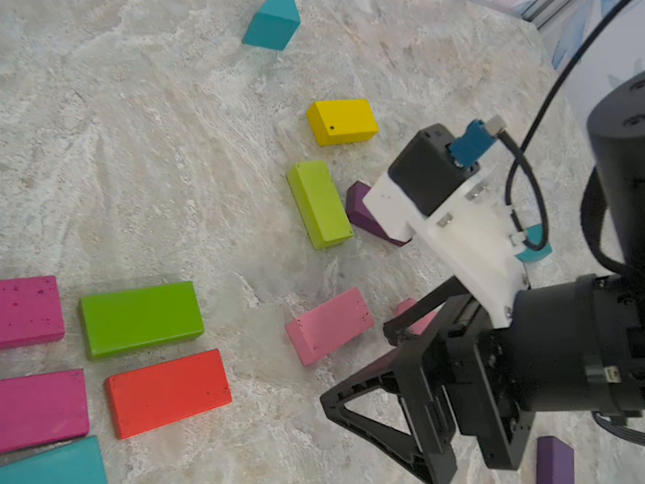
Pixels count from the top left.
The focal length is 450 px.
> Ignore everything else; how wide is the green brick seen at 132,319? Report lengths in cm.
The green brick seen at 132,319: about 2.9 cm.
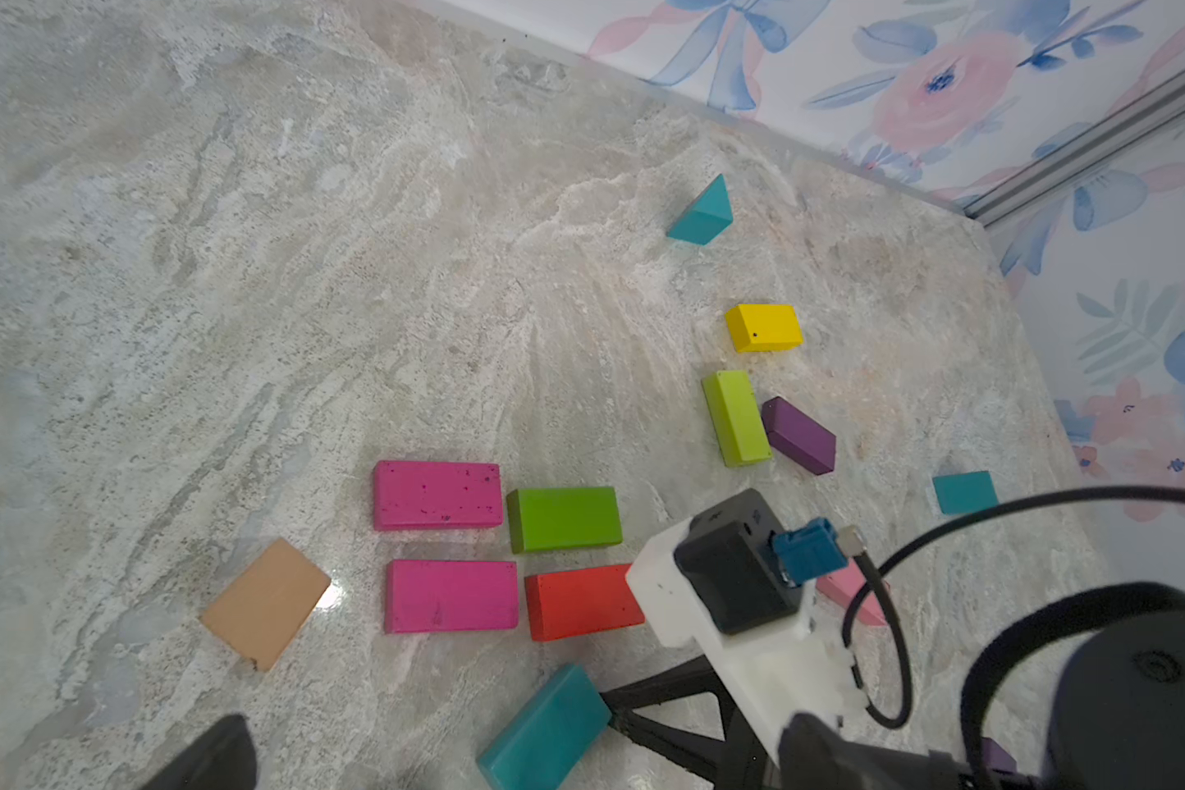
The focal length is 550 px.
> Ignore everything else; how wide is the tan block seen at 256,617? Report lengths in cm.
The tan block seen at 256,617: about 2.9 cm.
